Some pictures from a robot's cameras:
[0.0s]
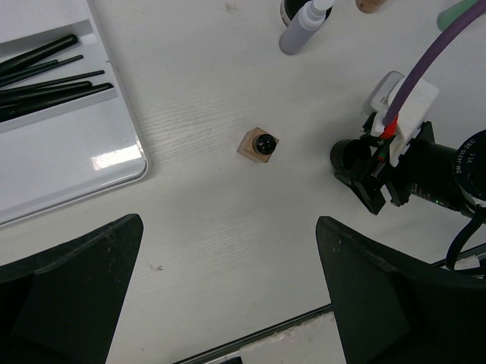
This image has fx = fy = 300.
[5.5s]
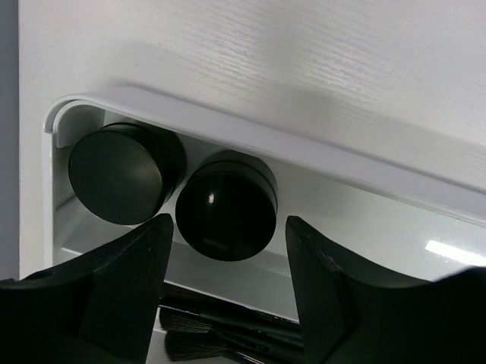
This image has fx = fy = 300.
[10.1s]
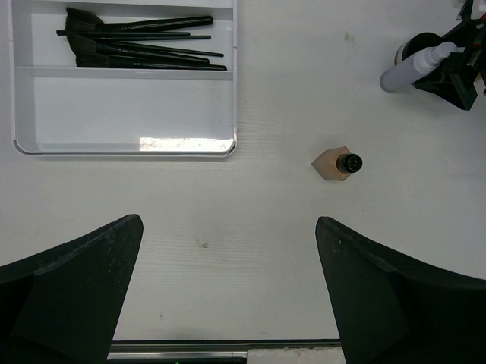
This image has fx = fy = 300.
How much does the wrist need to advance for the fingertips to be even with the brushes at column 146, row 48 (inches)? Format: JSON {"result_in": 11.9}
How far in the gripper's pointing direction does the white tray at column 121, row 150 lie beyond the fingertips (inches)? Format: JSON {"result_in": 8.1}
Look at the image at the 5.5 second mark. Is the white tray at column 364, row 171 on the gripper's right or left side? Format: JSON {"result": "right"}
